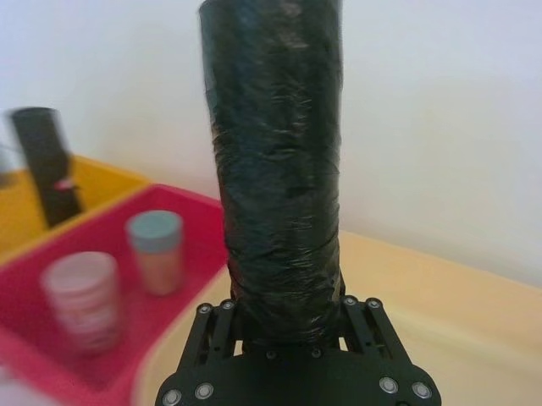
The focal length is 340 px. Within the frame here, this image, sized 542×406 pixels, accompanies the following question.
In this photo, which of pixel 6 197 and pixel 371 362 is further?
pixel 6 197

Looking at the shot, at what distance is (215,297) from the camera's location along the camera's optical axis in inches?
10.70

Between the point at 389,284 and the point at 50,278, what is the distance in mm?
326

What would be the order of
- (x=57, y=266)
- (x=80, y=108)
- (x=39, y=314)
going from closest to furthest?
1. (x=57, y=266)
2. (x=39, y=314)
3. (x=80, y=108)

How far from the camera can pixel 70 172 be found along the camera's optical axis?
15.66 inches

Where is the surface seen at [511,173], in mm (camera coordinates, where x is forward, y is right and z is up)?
(316, 229, 27)

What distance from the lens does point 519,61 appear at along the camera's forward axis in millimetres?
278

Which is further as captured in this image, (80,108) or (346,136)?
(80,108)

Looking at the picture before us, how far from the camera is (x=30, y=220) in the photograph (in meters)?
0.459

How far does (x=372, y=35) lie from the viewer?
0.318 m

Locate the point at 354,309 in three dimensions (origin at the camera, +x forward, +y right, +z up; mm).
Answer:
(141, 35, -45)

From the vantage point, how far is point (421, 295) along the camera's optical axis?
35.7 centimetres

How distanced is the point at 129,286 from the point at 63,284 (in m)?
0.113

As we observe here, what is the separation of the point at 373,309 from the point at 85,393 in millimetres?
184

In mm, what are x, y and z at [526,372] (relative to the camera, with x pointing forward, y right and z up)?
(313, 241, -161)

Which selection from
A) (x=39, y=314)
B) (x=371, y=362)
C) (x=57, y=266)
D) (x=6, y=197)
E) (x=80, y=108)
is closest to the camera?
(x=371, y=362)

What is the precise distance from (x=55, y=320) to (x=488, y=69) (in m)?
0.464

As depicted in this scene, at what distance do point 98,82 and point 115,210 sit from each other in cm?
24.7

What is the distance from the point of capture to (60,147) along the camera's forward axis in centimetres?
37.2

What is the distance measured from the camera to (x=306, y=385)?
0.326 feet

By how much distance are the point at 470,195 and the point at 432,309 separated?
127 mm

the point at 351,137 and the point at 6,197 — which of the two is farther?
the point at 6,197

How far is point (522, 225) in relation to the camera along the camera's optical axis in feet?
1.082
